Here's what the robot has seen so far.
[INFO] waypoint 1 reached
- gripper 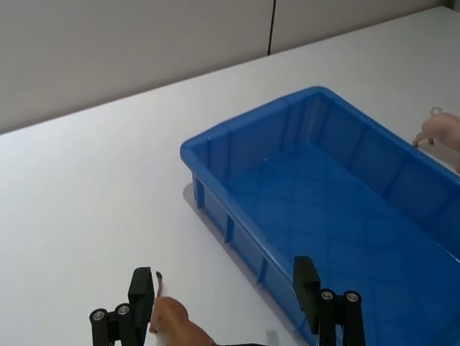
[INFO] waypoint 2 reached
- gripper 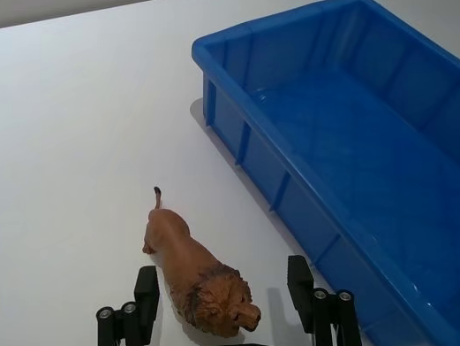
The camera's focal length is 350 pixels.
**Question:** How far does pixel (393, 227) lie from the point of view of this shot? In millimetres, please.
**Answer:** 250 mm

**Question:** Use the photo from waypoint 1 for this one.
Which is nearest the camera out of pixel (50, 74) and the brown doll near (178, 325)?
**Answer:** the brown doll near (178, 325)

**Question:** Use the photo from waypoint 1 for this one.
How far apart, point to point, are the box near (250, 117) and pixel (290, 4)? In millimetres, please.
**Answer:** 282 mm

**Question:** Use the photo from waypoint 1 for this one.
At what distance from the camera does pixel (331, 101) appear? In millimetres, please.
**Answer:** 353 mm

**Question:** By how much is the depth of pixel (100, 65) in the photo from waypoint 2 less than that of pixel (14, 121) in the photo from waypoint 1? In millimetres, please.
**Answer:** 78 mm

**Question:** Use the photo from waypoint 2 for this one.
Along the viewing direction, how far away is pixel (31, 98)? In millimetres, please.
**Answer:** 279 mm

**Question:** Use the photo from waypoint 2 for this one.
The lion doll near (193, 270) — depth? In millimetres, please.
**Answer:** 175 mm

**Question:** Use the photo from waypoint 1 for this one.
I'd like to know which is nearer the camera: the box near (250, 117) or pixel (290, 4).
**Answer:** the box near (250, 117)

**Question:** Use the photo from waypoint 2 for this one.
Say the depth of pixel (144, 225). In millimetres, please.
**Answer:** 231 mm

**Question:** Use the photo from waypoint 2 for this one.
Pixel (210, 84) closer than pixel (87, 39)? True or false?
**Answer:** true

